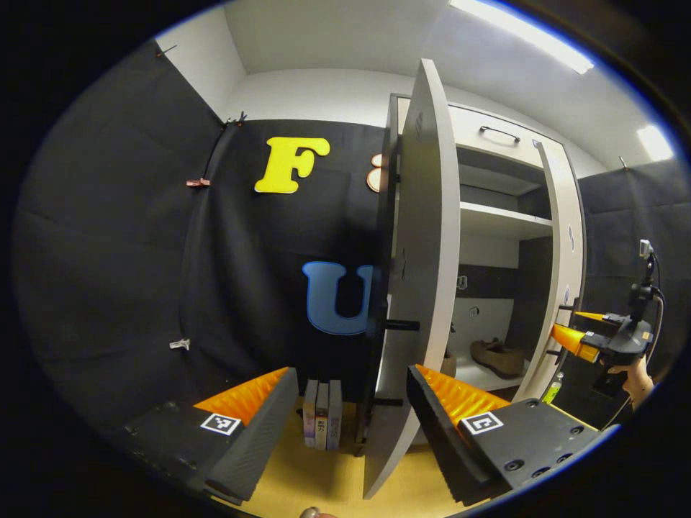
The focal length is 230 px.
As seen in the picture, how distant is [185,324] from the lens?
739 millimetres

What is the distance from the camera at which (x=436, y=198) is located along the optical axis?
0.554 feet

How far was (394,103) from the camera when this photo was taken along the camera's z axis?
1.383 ft

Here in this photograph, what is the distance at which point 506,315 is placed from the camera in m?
0.633

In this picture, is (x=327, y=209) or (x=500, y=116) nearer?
(x=500, y=116)

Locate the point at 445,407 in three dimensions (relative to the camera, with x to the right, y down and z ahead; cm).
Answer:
(4.7, 8.1, 8.0)

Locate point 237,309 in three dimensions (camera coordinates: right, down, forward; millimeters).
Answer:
(-422, 219, 810)

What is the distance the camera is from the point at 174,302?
686mm

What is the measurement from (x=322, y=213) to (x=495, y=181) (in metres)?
0.634

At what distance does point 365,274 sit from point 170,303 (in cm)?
77.1

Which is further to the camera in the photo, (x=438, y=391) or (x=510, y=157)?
(x=510, y=157)

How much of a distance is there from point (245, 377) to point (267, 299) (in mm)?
423

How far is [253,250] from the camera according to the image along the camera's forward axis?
32.50 inches

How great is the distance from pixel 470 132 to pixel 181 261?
3.462 feet

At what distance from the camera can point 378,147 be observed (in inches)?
35.46

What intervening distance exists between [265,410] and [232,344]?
35.12 inches

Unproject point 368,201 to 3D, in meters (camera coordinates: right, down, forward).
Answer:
(0.089, -0.261, 0.882)

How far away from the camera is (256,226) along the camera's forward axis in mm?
834

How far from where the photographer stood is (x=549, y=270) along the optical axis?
1.537 ft

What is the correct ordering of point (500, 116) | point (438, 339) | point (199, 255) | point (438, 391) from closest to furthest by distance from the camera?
point (438, 391) → point (438, 339) → point (500, 116) → point (199, 255)

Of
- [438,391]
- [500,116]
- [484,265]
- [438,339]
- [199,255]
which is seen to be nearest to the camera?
[438,391]

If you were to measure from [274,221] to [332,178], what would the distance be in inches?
11.80

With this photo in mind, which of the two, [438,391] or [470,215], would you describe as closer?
[438,391]
